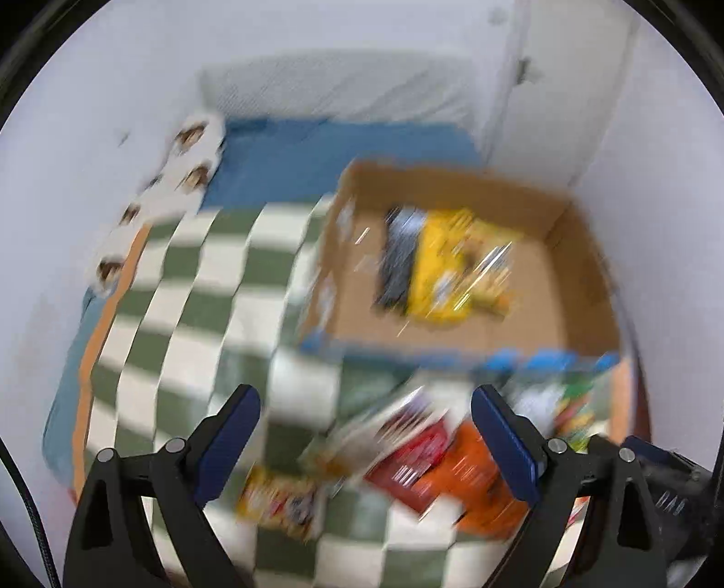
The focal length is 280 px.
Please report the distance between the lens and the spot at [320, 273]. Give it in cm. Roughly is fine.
27 cm
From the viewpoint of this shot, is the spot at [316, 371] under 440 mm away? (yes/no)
Yes
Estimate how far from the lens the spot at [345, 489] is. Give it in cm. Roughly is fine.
26 cm
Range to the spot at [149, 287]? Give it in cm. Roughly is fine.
36 cm
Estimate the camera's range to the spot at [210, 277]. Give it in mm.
373 mm
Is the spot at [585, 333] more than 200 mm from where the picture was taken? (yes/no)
Yes
